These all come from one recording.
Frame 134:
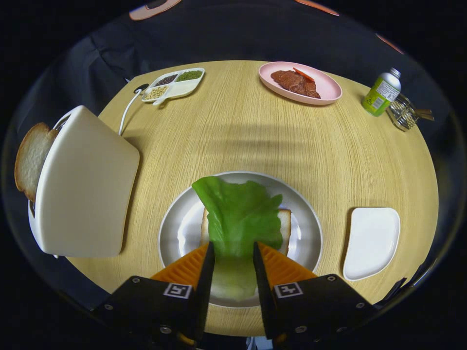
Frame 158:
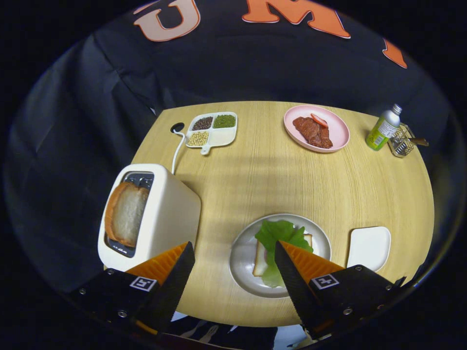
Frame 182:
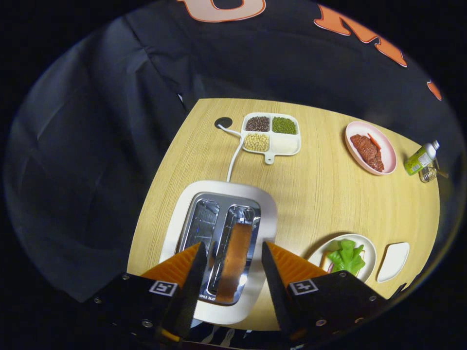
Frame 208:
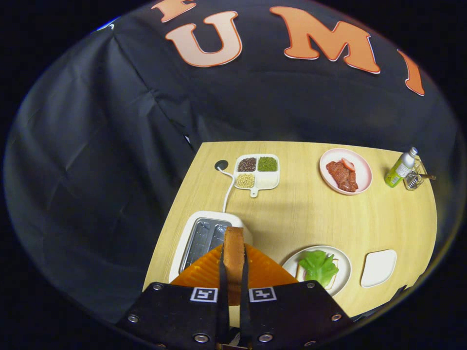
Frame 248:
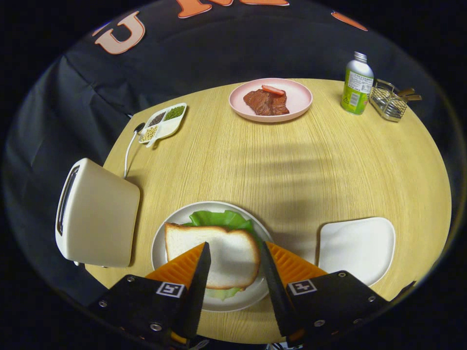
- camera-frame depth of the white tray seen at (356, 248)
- 0.161m
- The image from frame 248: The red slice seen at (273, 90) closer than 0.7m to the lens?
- Yes
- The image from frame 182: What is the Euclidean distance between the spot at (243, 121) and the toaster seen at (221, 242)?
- 0.434m
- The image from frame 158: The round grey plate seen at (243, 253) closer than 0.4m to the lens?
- Yes
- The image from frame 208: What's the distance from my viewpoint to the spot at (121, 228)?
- 0.630m
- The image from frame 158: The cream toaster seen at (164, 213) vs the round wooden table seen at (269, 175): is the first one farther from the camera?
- No
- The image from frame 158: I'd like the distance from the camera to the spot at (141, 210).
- 0.188m
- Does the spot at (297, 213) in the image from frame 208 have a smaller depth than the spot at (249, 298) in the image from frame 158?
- No
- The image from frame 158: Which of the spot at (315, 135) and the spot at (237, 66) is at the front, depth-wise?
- The spot at (315, 135)
